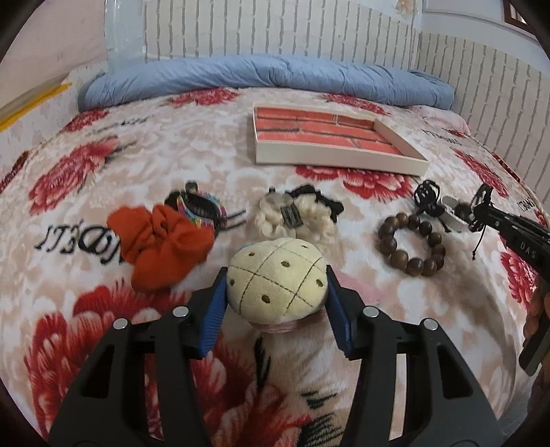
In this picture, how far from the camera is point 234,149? 332 millimeters
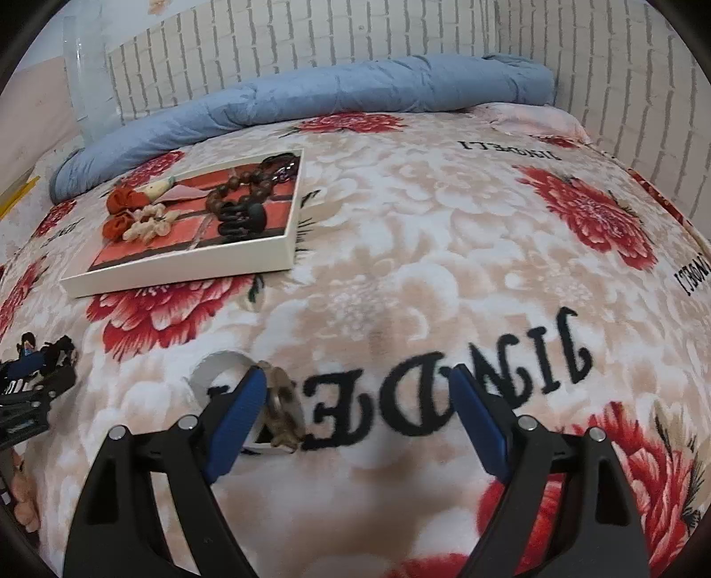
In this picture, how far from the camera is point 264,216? 257 millimeters
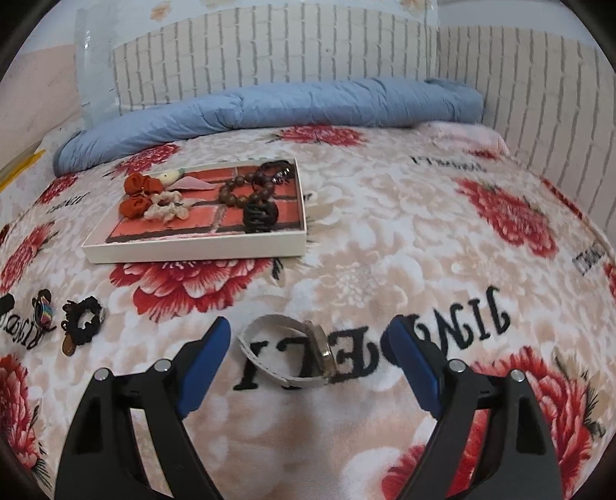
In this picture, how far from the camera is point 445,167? 504 millimeters
